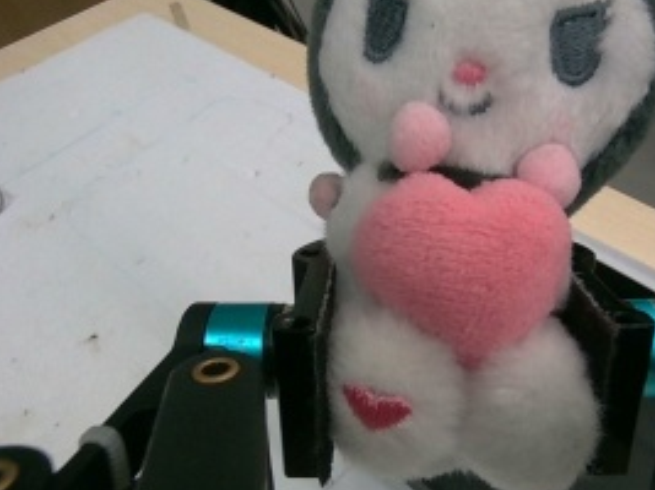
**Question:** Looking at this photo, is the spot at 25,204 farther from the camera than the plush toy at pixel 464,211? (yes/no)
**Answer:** yes

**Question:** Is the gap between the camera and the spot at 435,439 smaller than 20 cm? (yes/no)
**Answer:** yes

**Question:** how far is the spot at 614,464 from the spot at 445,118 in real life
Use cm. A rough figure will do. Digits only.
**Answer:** 6

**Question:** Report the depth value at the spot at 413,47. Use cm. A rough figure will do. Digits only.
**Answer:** 8

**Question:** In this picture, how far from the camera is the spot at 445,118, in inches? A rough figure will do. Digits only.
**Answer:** 3

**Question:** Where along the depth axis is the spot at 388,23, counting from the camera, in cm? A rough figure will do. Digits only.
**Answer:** 8

